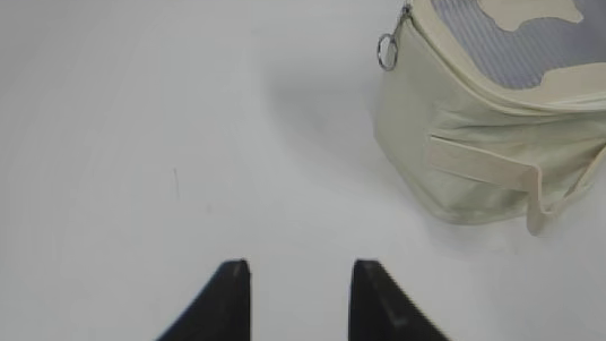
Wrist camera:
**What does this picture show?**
A cream fabric container with a zip, a strap and a grey-and-cream top sits on a plain pale surface, with two dark gripper fingers at the bottom edge.

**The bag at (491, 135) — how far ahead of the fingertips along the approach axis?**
Close to 25.2 cm.

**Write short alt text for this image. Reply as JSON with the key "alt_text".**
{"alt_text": "Cream zippered fabric container on a white surface, seen from above a robot gripper"}

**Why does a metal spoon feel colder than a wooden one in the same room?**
Metal conducts heat away from your hand faster than wood does.

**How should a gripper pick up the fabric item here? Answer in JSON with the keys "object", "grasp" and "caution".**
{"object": "cream fabric container", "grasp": "close the fingers on the strap on its side and lift slowly", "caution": "the soft sides may fold and the load may tilt, so avoid pulling on the zip ring"}

